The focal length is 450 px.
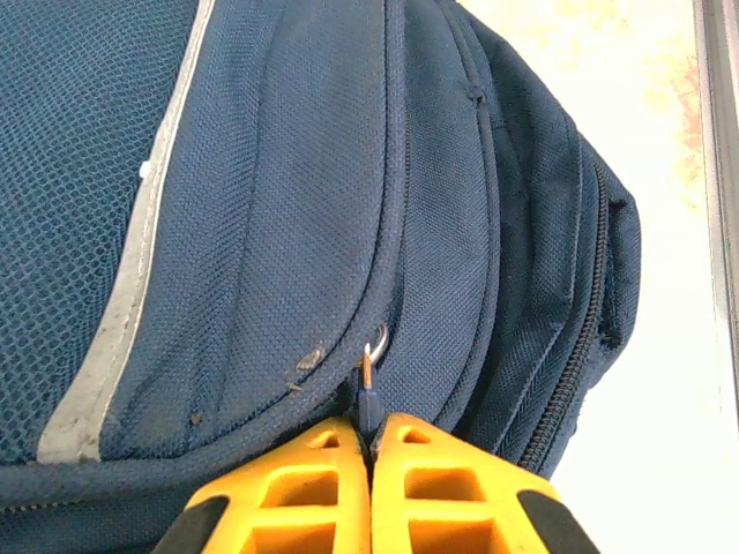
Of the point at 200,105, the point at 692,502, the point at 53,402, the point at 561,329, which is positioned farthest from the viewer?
the point at 692,502

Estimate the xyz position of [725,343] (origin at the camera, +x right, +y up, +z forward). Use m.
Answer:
(0.178, -0.034, 0.219)

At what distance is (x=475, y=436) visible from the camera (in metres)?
0.118

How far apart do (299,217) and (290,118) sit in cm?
2.7

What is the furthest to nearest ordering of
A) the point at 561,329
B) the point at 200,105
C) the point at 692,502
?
the point at 692,502 → the point at 561,329 → the point at 200,105

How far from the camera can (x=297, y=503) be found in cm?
7.2

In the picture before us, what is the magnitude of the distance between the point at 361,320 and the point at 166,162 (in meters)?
0.051

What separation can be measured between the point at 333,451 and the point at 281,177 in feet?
0.185

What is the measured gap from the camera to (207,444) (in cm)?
7.2

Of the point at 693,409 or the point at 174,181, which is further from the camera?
the point at 693,409

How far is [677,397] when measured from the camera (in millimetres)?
200

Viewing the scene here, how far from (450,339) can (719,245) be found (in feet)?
0.754

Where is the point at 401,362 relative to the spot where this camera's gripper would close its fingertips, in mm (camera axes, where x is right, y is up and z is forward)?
(8, 14, 10)

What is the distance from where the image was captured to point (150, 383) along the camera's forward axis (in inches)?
2.89

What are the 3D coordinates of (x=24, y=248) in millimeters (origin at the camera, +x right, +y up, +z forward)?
(-64, 5, 83)

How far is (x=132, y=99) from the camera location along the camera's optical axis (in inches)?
3.82

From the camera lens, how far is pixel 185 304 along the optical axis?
80 millimetres

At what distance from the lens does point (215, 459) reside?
2.79 inches

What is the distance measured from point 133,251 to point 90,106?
37 mm

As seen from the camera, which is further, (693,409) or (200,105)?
(693,409)

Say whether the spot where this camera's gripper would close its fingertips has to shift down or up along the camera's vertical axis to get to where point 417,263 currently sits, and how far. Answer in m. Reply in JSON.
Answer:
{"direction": "up", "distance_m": 0.037}

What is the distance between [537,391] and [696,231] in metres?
0.205

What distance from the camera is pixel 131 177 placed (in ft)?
0.299

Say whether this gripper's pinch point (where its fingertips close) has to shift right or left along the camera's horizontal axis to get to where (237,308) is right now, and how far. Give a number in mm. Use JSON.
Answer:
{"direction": "left", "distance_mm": 24}

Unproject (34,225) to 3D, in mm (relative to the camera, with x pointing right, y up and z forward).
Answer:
(-64, 9, 86)

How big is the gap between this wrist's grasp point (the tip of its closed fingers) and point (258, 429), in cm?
2.9

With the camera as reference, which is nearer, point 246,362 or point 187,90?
point 246,362
